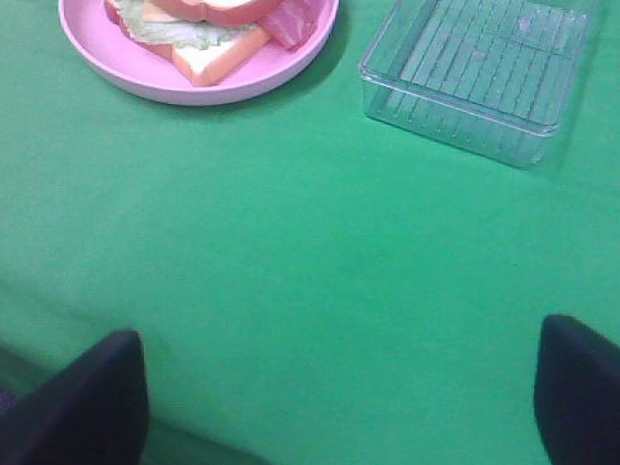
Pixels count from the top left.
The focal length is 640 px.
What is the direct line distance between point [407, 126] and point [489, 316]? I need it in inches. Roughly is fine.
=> 6 in
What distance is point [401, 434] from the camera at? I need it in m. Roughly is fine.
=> 0.34 m
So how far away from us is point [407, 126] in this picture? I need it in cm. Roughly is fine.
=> 43 cm
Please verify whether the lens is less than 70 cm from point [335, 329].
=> yes
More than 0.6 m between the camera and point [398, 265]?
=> no
